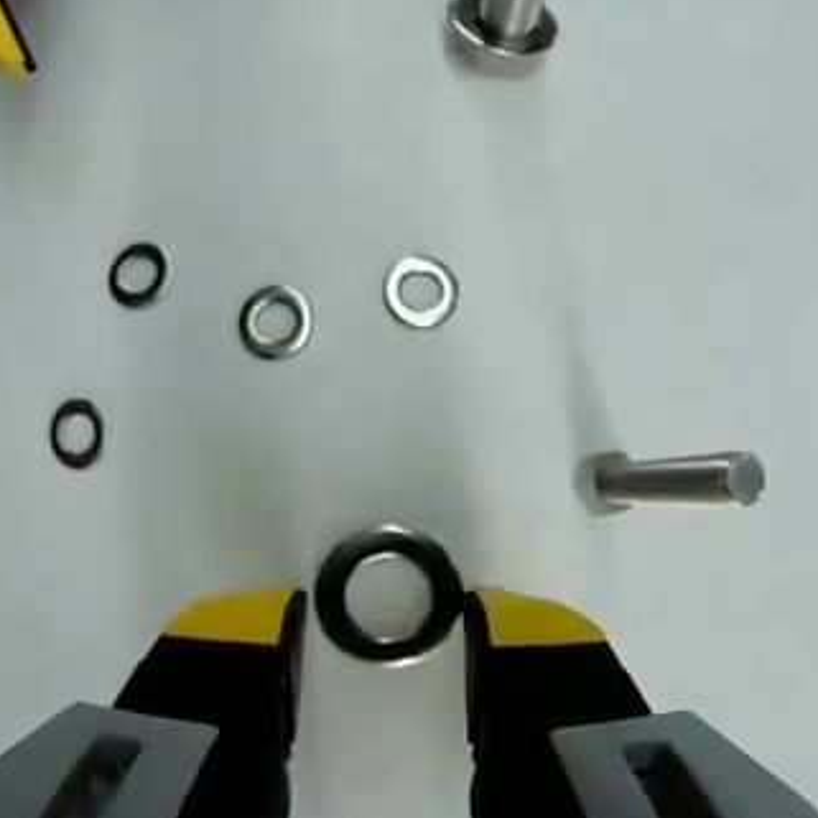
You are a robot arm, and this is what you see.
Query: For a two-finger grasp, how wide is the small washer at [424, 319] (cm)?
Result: 1.9 centimetres
